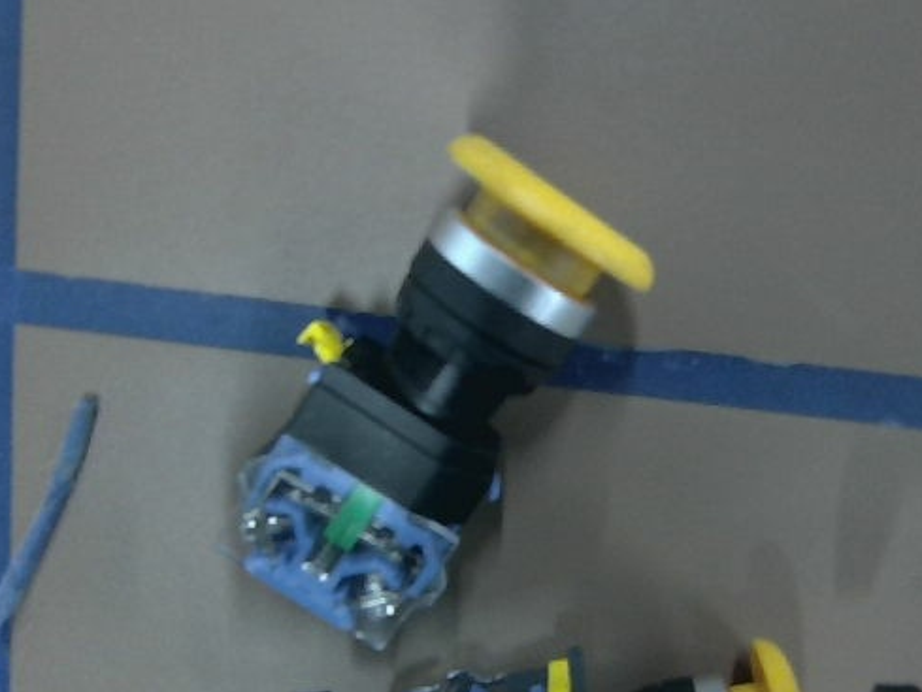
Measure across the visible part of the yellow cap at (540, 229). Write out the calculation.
Real size ≈ 1.2 cm
Opposite edges: (518, 260), (564, 196)
Apparent size = √((564 - 518)² + (260 - 196)²) = 79 px
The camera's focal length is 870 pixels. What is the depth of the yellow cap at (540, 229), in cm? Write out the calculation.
Depth = focal length × real size / apparent size = 870 × 1.2 / 79 = 13.2 cm
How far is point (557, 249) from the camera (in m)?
0.132
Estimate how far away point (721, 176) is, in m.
0.161
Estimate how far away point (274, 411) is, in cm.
16.6
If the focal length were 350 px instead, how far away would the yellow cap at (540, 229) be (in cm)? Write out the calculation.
Depth = focal length × real size / apparent size = 350 × 1.2 / 79 = 5.3 cm
